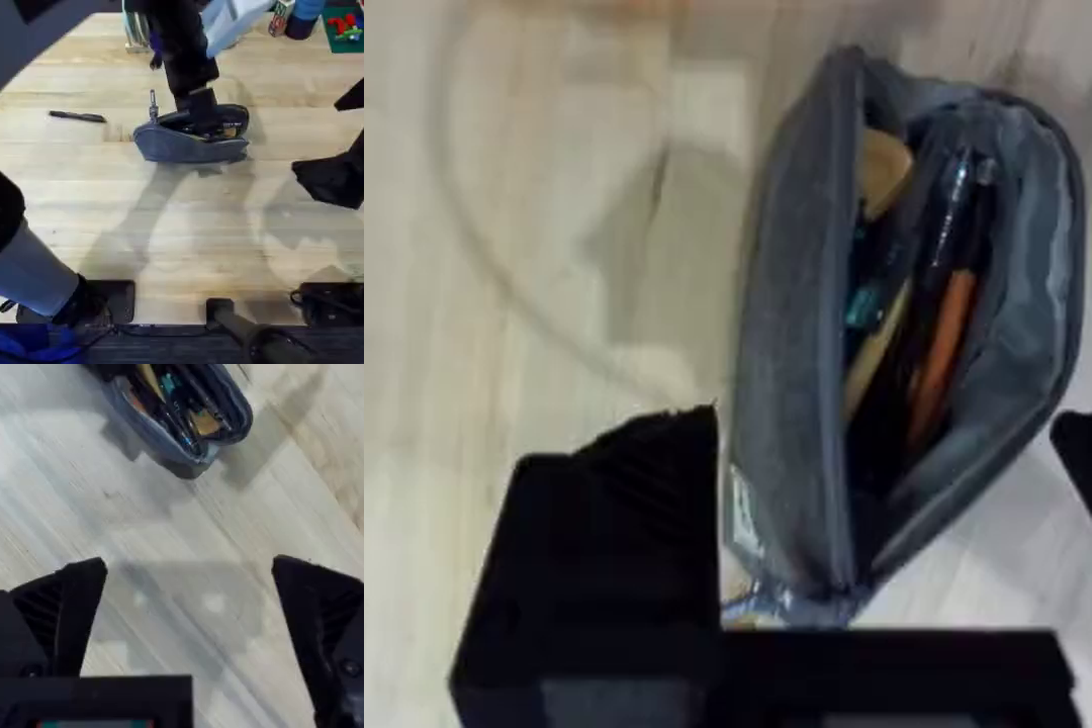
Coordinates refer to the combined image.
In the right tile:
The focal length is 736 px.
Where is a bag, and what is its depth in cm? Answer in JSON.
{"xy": [799, 365], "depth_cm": 25.8}
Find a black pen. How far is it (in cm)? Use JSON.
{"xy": [944, 223], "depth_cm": 27.8}
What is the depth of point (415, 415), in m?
0.353
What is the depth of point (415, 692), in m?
0.405
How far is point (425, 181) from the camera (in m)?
0.318
